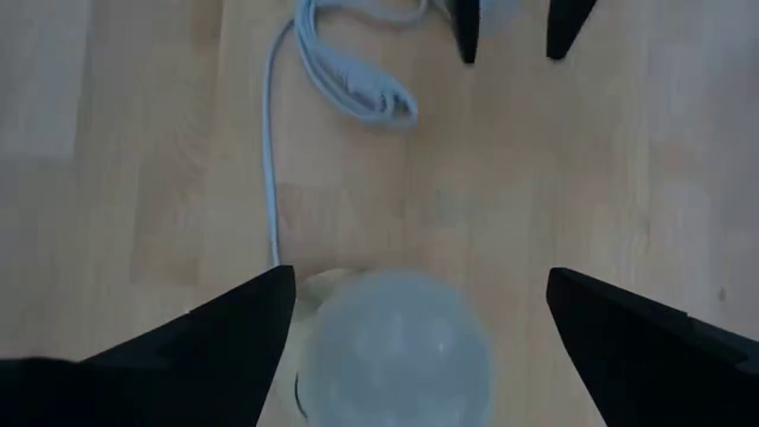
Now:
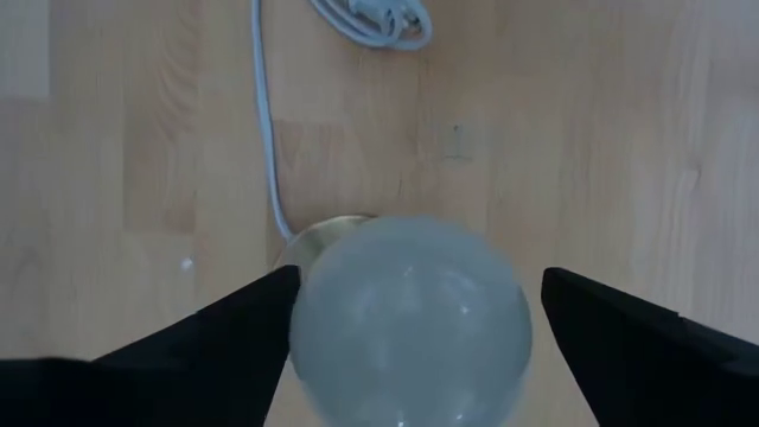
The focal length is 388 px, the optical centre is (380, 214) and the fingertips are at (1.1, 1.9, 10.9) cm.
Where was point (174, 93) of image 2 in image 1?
[189, 155]
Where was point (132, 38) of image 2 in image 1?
[153, 107]
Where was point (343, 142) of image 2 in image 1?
[339, 205]
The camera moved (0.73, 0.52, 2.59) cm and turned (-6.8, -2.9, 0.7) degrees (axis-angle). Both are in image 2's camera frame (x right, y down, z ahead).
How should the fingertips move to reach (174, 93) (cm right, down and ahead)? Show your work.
Same point in image 1: (189, 155)
Lens distortion: small
Corrected for the turn = (189, 155) rotated by (6.8, 2.9, -0.7) degrees = (207, 111)
Parallax in x = 207 - 174 = 33 px
Pixels from centre = 207 - 380 = -173 px
Depth = (focal length * move right - pixels from centre * move ahead) / parallax = (388 * 0.73 - (-173) * 2.59) / 33 = (283.24 - (-448.07)) / 33 = 731.31 / 33 = 22.2 cm
Right of the camera = (x - centre x) * depth / focal length = (174 - 380) * 22.2 / 388 = -11.8 cm
Down from the camera = (y - centre y) * depth / focal length = (93 - 214) * 22.2 / 388 = -6.9 cm
From the fingertips = (right, down, depth) - fingertips = (-11.8, -6.9, 22.2) - (1.1, 1.9, 10.9) = (-12.9, -8.8, 11.3) cm
Between the fingers? no
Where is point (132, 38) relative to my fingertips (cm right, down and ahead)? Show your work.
Same point in image 1: (153, 107)
Lens distortion: small
Corrected for the turn = (153, 107) rotated by (6.8, 2.9, -0.7) degrees = (169, 62)
Parallax in x = 169 - 132 = 37 px
Pixels from centre = 169 - 380 = -211 px
Depth = (focal length * move right - pixels from centre * move ahead) / parallax = (388 * 0.73 - (-211) * 2.59) / 37 = (283.24 - (-546.49)) / 37 = 829.73 / 37 = 22.4 cm
Right of the camera: about -14.6 cm
Down from the camera: about -10.3 cm
From the fingertips = (right, down, depth) - fingertips = (-14.6, -10.3, 22.4) - (1.1, 1.9, 10.9) = (-15.7, -12.2, 11.5) cm
Between the fingers? no
